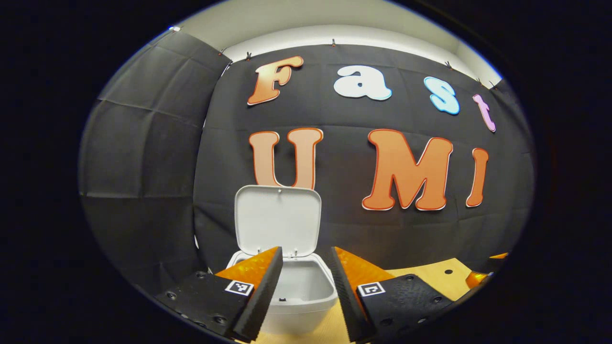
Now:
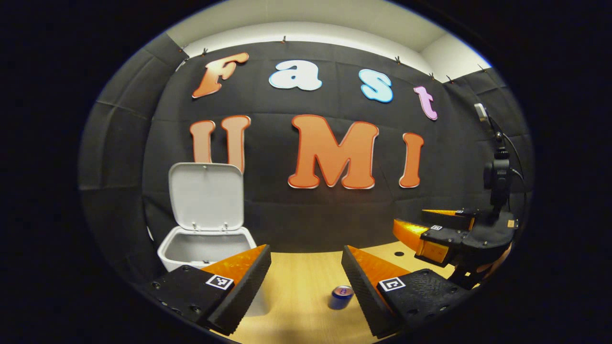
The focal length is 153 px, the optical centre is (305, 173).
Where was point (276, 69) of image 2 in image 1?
[338, 74]
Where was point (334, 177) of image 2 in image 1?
[410, 199]
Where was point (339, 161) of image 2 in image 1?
[416, 182]
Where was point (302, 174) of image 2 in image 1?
[378, 196]
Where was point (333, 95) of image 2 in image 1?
[405, 106]
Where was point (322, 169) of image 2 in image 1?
[399, 190]
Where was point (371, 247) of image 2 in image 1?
[423, 266]
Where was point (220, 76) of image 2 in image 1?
[276, 82]
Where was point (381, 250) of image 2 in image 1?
[432, 268]
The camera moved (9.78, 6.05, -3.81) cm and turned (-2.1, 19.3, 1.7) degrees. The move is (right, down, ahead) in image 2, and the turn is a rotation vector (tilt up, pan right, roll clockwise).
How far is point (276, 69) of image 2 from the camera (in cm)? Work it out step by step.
Match in image 1: (338, 74)
Lens distortion: too large to triangulate
Depth ~ 59.7 cm
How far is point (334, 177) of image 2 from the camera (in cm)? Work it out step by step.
Match in image 1: (410, 199)
Lens distortion: too large to triangulate
Depth ~ 62.9 cm
